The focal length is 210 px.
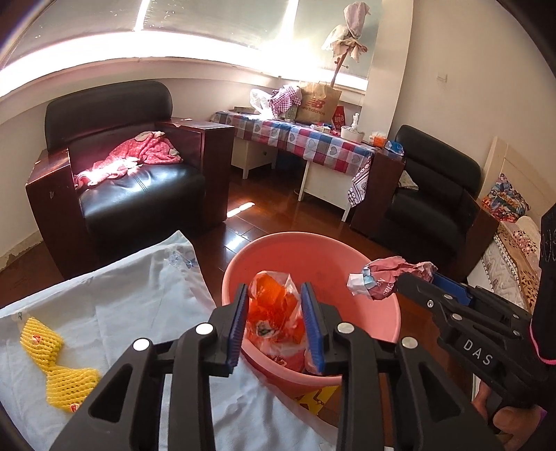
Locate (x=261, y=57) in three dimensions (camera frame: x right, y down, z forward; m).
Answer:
(-0.137, -1.657, 1.473)

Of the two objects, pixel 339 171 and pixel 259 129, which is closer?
pixel 339 171

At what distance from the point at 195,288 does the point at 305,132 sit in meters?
1.264

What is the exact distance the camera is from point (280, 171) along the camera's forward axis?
198.0 cm

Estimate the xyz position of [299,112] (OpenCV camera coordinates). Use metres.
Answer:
(0.179, -0.982, 1.506)

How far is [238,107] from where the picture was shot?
166.0 cm

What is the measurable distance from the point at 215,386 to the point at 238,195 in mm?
1382

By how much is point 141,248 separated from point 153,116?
786 mm

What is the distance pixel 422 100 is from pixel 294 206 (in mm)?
1423

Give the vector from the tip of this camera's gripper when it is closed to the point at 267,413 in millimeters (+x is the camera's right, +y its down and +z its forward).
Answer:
(-8, 127, 15)

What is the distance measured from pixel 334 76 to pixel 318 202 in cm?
113.9

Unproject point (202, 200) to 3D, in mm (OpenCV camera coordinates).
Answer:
(-337, -161, 925)

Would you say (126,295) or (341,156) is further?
(341,156)

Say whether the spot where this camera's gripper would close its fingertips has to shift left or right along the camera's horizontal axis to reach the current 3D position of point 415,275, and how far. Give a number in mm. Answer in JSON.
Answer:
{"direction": "right", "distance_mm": 108}

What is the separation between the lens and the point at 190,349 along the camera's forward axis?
64mm

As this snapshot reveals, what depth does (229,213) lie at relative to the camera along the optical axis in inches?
49.86

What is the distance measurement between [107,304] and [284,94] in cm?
171.7

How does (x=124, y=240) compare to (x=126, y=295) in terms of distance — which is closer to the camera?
(x=126, y=295)

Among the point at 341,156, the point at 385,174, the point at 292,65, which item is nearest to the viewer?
the point at 385,174

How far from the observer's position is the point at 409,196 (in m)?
1.067

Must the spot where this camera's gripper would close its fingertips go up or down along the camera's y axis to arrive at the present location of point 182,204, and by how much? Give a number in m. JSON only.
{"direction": "up", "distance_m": 0.167}

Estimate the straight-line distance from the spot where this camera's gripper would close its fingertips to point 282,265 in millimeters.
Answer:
207

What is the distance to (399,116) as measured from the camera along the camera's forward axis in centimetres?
136.0

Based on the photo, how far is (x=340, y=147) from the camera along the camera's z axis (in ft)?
3.839

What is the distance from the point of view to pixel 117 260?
0.667 m

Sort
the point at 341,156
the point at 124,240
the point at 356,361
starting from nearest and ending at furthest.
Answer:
the point at 356,361 → the point at 124,240 → the point at 341,156

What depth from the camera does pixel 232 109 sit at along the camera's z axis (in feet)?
5.433
